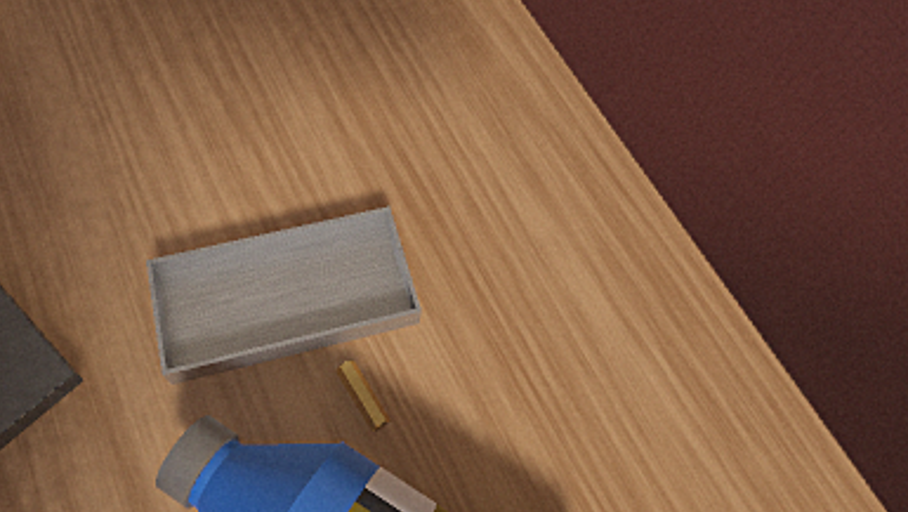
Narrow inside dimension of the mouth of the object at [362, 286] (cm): 4.8
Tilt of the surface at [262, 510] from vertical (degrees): 57
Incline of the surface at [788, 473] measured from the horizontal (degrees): 0
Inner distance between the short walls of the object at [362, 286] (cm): 10.5
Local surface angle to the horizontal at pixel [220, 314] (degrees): 0
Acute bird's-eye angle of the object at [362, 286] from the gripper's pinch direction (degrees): 17
